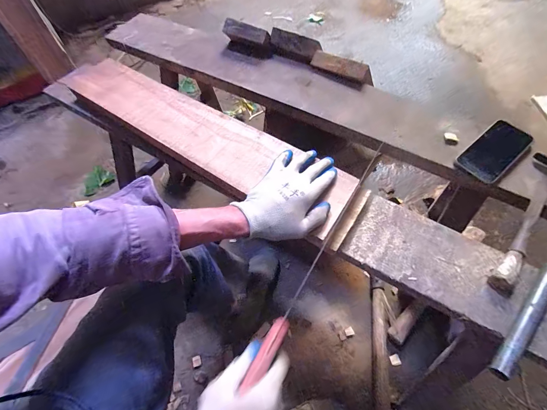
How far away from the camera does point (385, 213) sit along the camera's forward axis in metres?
0.47

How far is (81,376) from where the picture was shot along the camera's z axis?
372mm

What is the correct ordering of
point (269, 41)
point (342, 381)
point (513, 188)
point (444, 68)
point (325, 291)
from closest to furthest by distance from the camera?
point (513, 188) < point (269, 41) < point (342, 381) < point (325, 291) < point (444, 68)

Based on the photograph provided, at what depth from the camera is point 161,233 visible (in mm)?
320

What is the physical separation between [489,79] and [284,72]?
4.436 ft

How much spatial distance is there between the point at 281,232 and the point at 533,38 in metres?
2.06

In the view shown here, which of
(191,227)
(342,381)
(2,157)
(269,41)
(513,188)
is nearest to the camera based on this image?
(191,227)

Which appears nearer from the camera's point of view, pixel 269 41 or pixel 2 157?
pixel 269 41

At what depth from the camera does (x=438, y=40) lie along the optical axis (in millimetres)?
1580

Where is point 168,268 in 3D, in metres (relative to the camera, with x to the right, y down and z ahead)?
(-0.127, 0.077, 0.331)

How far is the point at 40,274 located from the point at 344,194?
401mm

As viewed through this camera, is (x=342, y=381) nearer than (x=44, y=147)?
Yes

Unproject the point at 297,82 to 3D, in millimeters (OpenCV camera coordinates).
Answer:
(58, -290, 642)

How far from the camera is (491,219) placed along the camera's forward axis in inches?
38.26

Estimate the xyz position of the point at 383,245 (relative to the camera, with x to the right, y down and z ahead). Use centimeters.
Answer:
(17.7, 6.5, 44.0)

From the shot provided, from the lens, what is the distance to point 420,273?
41.4 centimetres

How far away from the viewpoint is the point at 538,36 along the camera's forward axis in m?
1.51

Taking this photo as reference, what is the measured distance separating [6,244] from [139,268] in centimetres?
11.9

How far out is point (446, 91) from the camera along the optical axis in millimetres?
1355

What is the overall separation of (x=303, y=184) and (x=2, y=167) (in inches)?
54.80

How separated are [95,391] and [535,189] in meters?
0.78

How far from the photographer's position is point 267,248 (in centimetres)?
91.4

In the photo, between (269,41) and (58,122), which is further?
(58,122)
